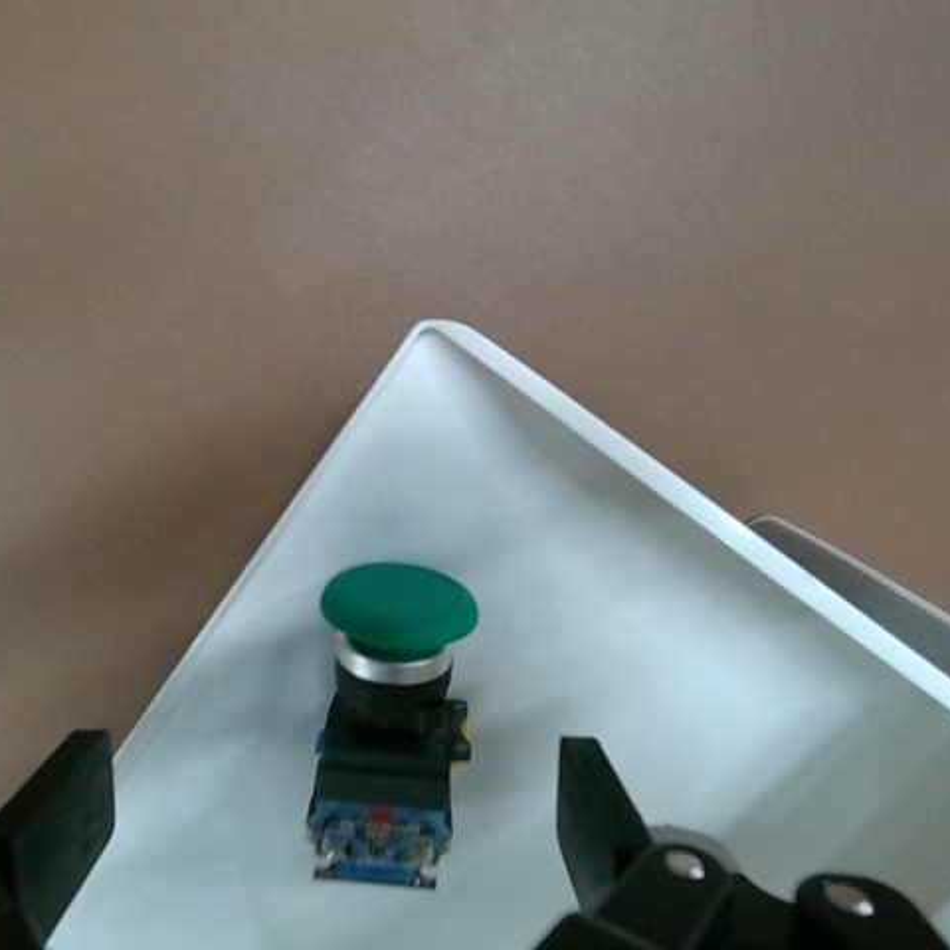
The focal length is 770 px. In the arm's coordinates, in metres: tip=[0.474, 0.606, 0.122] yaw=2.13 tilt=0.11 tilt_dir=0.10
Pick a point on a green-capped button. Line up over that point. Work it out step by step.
Green-capped button: pixel (402, 612)
Spot straight below the gripper: (356, 681)
Error right in the image ≈ 0.012 m
Error up in the image ≈ 0.019 m
Image right, in the arm's axes = (cos(yaw), sin(yaw)) = (cos(2.13), sin(2.13)) = (-0.531, 0.848)
Image up, in the arm's axes = (-sin(yaw), cos(yaw)) = (-0.848, -0.531)
Move = error right × image right + error up × image up = 0.012 × (-0.531, 0.848) + 0.019 × (-0.848, -0.531) = (-0.022, 0.000) m
New position = tip + move = (0.474, 0.606) + (-0.022, 0.000) = (0.452, 0.606) m
Distance to move = √((-0.022)² + 0.000²) = 0.022 m
Lined up before the move (within 0.02 m)? 0.022 ≥ 0.02, so no
